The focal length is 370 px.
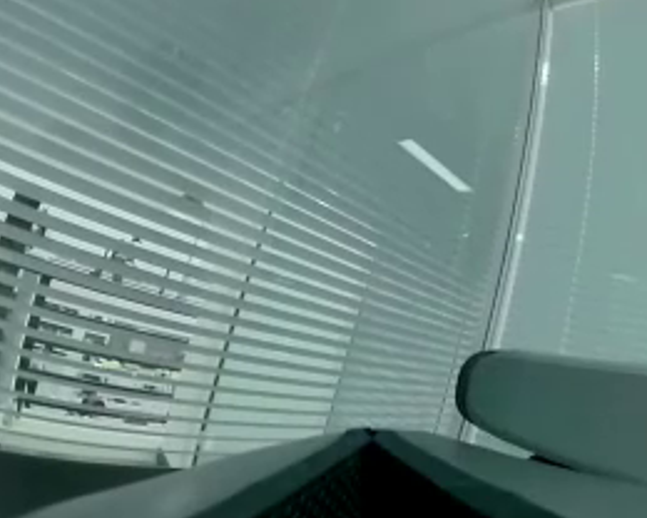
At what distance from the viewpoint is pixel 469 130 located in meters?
0.718

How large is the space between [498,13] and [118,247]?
3.111 ft

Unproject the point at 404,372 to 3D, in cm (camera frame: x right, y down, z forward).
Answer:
(14.8, 21.3, 67.2)

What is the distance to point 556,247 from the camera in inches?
30.23

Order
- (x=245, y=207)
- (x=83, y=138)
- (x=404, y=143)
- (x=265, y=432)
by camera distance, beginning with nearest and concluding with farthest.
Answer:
1. (x=83, y=138)
2. (x=245, y=207)
3. (x=265, y=432)
4. (x=404, y=143)

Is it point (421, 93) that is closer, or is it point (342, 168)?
point (342, 168)

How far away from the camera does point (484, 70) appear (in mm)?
732

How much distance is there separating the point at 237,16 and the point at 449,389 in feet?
2.571

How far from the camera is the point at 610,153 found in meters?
0.709

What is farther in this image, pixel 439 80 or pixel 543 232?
pixel 543 232

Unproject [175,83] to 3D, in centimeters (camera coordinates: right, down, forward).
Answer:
(-16.9, -19.4, 39.0)

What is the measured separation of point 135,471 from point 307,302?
0.302 m

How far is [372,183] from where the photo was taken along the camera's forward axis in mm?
578

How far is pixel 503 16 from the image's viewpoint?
0.773m

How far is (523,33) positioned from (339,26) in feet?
2.191

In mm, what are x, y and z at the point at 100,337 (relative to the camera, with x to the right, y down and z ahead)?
(-239, 84, 377)

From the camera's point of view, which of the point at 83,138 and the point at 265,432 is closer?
the point at 83,138

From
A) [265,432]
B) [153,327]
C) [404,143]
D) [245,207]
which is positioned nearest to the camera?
[153,327]

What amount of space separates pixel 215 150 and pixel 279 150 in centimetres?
8.8

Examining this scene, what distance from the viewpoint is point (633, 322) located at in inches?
23.64

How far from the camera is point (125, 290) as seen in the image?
38.9 cm

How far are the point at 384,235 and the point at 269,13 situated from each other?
0.370 metres

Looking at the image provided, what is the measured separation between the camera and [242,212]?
0.462 metres
